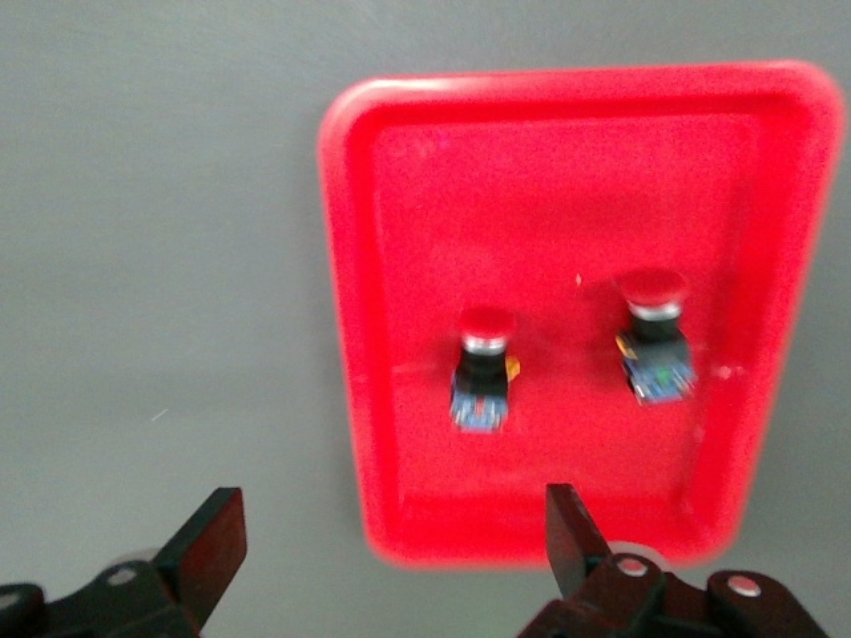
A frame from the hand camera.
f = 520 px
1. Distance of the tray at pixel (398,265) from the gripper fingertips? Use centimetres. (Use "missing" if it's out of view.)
18.7 cm
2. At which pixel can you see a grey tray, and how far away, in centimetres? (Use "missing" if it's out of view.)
missing
